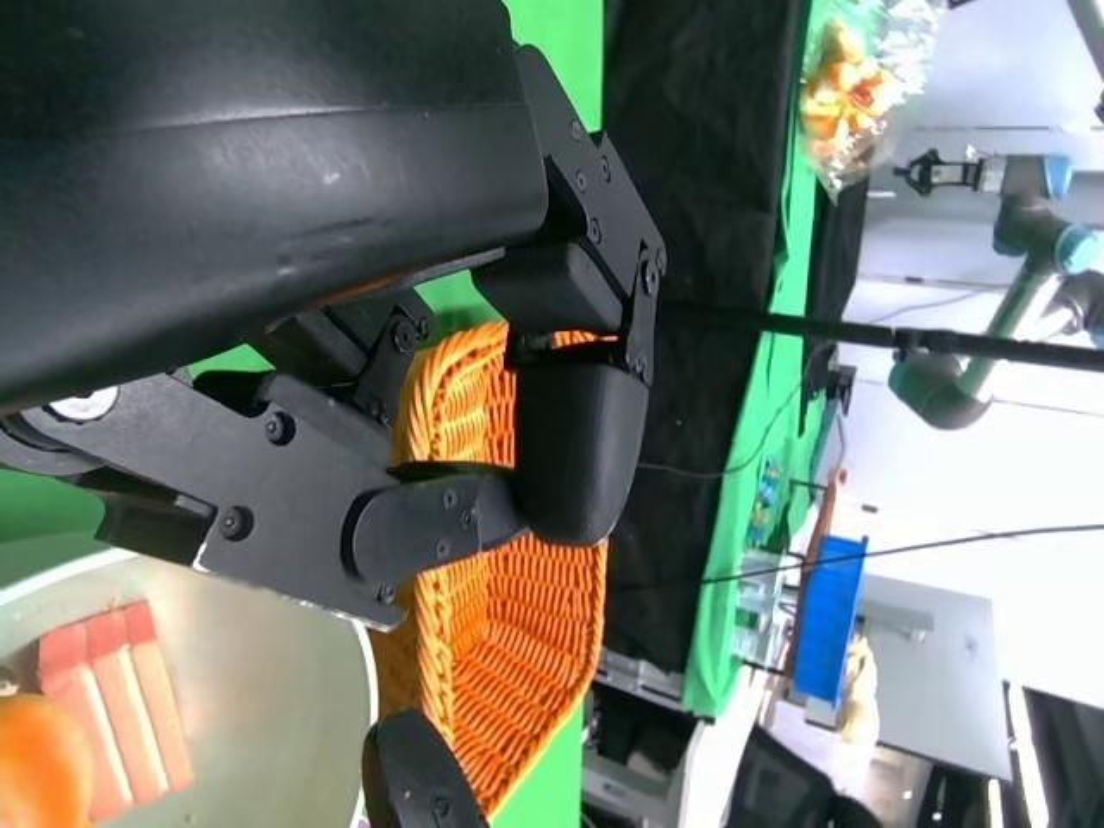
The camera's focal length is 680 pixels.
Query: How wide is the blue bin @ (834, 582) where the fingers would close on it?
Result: 74 mm
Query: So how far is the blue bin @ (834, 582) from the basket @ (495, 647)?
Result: 744 mm
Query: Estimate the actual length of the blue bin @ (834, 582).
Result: 261 mm
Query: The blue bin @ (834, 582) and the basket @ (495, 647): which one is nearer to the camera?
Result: the basket
